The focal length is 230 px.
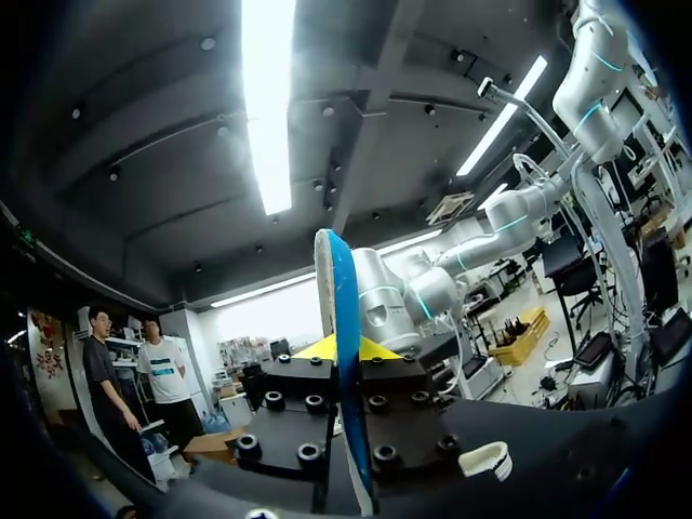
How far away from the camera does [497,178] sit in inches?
180.76

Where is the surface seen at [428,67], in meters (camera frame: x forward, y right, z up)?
(2.007, 1.002, 2.323)

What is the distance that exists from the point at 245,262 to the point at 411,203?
4.22 metres

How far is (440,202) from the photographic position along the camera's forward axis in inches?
186.74

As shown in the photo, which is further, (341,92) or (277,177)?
(341,92)

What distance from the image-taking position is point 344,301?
0.09 meters

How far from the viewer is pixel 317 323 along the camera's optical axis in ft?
15.63

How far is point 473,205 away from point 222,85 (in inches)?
240.67

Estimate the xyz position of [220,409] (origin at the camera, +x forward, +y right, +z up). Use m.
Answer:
(3.050, -2.410, -2.926)

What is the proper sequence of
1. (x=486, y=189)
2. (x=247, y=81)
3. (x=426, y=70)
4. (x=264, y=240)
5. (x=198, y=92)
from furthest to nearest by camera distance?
(x=486, y=189) → (x=264, y=240) → (x=426, y=70) → (x=198, y=92) → (x=247, y=81)

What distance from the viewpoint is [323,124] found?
2540 millimetres

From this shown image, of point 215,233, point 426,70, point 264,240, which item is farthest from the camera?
point 264,240

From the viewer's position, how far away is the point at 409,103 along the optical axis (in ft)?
8.84

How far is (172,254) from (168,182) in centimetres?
183.6

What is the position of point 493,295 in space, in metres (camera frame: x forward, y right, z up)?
(5.225, 3.937, -1.135)

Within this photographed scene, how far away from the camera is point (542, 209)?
1.884ft

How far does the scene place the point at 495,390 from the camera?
142.4 centimetres

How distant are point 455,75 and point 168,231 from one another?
495.1 cm

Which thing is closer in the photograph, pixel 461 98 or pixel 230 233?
pixel 461 98

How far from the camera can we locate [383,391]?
0.237 feet

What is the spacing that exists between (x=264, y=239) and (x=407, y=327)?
4406 mm

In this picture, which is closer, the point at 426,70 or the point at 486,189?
the point at 426,70

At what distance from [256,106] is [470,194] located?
16.593 feet
